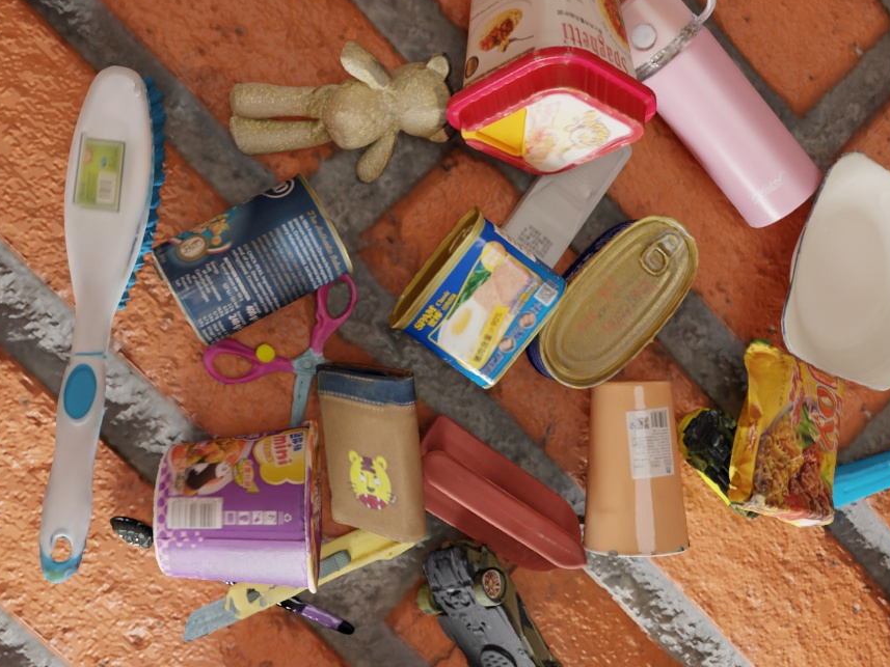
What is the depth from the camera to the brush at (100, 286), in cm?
59.4
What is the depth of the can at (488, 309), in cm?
67.1
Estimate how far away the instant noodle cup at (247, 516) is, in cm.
62.4
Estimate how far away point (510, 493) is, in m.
0.647
